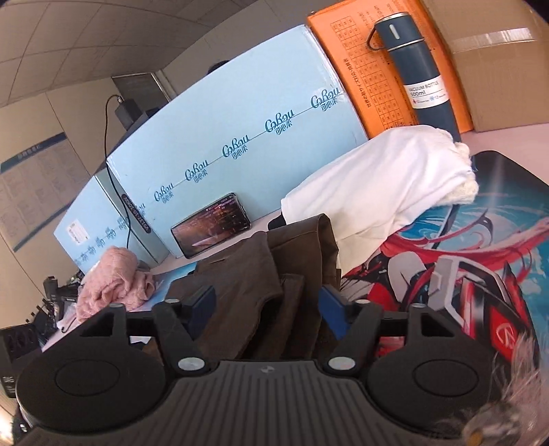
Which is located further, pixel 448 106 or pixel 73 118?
pixel 73 118

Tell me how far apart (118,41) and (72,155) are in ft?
4.780

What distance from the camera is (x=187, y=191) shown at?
0.479 metres

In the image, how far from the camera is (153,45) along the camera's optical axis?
2676 mm

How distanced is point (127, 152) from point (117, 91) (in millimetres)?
3467

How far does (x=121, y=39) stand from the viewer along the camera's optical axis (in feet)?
6.664

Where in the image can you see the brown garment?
(247, 274)

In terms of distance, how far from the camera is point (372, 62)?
12.95 inches

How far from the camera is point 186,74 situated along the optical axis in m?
3.696

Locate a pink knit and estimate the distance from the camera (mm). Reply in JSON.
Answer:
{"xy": [109, 281], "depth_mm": 429}

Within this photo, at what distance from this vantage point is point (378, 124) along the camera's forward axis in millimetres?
385

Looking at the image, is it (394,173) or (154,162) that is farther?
(154,162)

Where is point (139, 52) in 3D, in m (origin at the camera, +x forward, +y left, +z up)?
(2.621, 1.750, 2.457)

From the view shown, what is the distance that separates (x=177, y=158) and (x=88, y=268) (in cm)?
63.2

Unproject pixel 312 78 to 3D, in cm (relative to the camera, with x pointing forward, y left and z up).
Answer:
(36.6, -7.7, 24.8)

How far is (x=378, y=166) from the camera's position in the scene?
9.83 inches

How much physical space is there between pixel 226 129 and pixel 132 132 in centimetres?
23.2

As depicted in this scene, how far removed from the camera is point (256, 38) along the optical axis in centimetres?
315.4

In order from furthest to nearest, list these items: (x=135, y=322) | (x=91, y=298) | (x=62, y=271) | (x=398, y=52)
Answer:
(x=62, y=271), (x=91, y=298), (x=398, y=52), (x=135, y=322)
